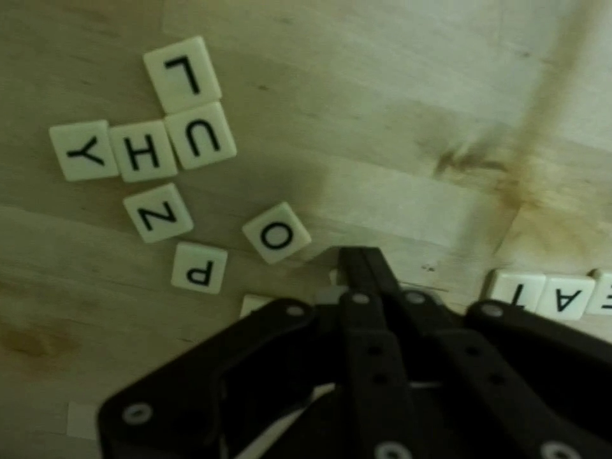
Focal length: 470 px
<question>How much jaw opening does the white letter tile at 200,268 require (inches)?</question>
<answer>0.7 in</answer>
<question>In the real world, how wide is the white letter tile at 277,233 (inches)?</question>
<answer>0.7 in</answer>
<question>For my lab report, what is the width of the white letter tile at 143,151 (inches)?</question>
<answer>0.7 in</answer>
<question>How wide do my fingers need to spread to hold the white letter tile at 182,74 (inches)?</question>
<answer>0.7 in</answer>
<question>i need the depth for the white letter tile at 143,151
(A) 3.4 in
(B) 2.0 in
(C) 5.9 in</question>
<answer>C</answer>
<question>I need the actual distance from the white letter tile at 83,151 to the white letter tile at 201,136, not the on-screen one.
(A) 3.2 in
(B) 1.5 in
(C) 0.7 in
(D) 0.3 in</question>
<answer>B</answer>
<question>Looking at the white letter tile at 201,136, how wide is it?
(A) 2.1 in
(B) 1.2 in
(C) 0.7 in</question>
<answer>C</answer>
